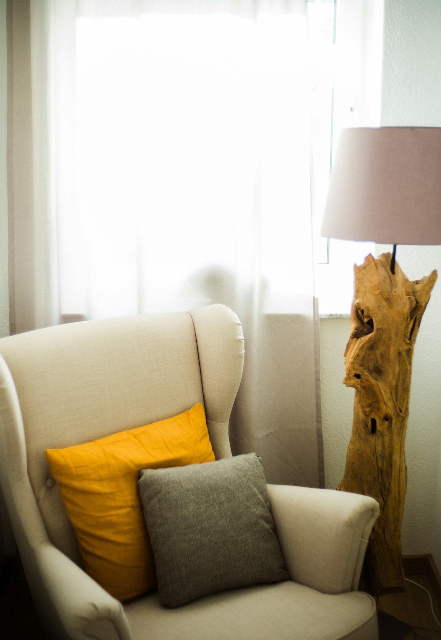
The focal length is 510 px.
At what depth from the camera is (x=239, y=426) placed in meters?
1.74

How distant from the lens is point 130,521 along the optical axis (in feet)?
3.95

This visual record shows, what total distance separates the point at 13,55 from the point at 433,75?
1.31 metres

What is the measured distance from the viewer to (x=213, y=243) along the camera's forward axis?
1.66m

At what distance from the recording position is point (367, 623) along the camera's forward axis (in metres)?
1.12

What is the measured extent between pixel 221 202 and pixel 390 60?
2.37ft

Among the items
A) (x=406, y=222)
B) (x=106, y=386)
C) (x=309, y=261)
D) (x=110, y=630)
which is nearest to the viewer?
(x=110, y=630)

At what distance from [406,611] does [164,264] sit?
1.40m

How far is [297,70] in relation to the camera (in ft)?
5.22

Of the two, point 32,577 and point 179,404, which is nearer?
point 32,577

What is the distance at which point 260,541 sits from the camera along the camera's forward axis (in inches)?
48.5

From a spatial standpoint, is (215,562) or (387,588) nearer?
(215,562)

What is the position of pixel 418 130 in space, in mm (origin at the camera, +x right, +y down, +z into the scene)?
(423, -405, 1089)

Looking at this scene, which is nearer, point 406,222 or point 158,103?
point 406,222

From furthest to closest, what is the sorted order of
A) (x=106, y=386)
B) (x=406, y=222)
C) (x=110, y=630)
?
(x=106, y=386), (x=406, y=222), (x=110, y=630)

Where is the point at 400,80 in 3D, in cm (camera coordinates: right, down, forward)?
(59, -78, 167)

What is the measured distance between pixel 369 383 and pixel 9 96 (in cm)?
131

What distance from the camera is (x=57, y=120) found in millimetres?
1549

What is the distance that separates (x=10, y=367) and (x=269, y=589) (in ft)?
2.68

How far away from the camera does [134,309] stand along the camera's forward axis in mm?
1663

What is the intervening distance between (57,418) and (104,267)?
553 millimetres

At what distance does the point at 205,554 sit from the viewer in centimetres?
117

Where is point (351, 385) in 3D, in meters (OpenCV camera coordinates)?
(0.35, 0.17, 1.36)
